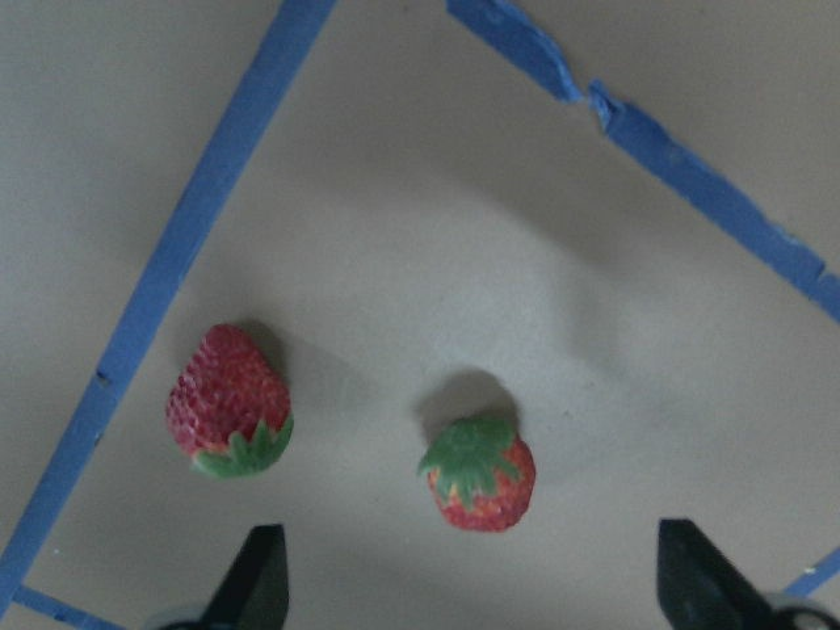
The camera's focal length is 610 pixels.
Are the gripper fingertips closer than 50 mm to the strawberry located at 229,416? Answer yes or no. No.
